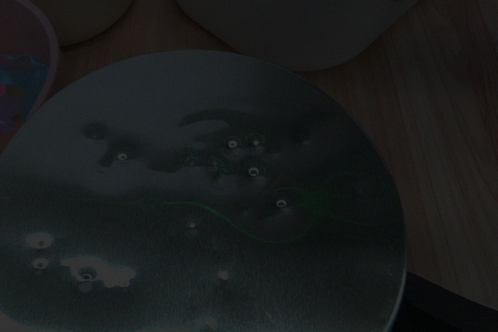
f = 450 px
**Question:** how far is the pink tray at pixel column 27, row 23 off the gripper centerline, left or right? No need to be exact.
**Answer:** Left 58 mm

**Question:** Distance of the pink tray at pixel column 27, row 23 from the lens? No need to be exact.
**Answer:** Approx. 155 mm

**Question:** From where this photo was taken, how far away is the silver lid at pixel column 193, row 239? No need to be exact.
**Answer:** Approx. 78 mm

